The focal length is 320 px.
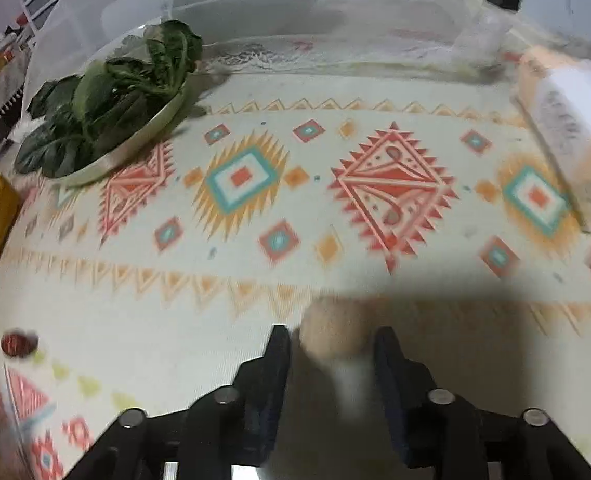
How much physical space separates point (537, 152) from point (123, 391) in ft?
0.956

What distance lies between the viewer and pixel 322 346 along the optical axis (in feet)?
0.428

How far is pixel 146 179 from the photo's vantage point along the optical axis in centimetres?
21.4

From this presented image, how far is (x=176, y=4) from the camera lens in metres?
0.230

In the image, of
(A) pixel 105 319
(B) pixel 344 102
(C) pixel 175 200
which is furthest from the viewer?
(B) pixel 344 102

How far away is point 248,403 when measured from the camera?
0.253ft

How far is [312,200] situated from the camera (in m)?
0.174

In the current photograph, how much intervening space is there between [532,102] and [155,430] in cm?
27.1

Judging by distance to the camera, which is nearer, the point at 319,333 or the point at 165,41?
the point at 319,333

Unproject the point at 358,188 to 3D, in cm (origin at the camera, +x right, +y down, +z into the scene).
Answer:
(3.5, -2.9, 17.3)

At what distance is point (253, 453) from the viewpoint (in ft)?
0.223

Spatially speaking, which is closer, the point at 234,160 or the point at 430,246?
the point at 430,246

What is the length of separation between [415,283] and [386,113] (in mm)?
130

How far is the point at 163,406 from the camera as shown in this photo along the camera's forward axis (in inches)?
4.98

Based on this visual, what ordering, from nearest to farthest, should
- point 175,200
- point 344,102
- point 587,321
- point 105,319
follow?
point 587,321
point 105,319
point 175,200
point 344,102

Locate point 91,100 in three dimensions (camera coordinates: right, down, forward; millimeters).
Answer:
(-156, -105, 188)

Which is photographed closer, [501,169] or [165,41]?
[501,169]

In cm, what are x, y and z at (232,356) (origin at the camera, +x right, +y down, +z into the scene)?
(-2.9, 5.2, 13.5)

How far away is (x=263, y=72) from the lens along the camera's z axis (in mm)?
267

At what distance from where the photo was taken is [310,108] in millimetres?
223

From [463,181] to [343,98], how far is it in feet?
0.368

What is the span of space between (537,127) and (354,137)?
136mm

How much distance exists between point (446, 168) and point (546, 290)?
0.300 feet
